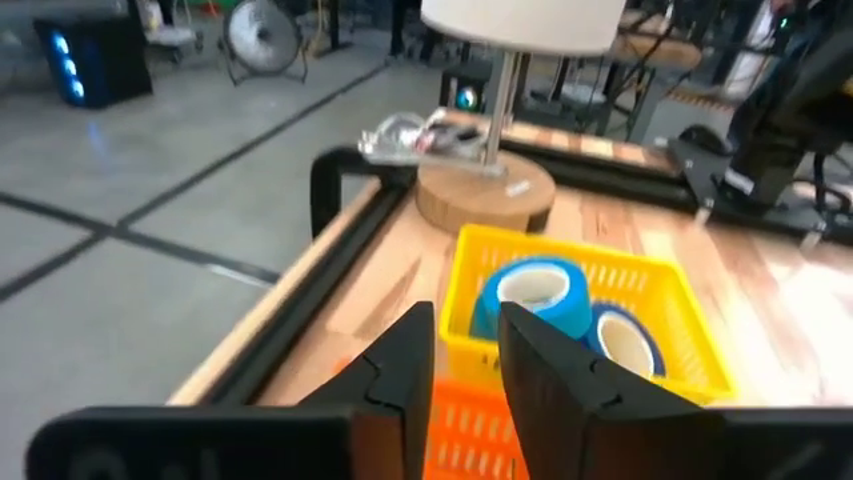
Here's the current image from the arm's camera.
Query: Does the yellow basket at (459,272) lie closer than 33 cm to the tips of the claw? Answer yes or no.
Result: yes
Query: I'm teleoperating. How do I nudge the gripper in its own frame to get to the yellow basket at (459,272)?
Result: right 0.8 cm, then down 5.5 cm, then forward 15.5 cm
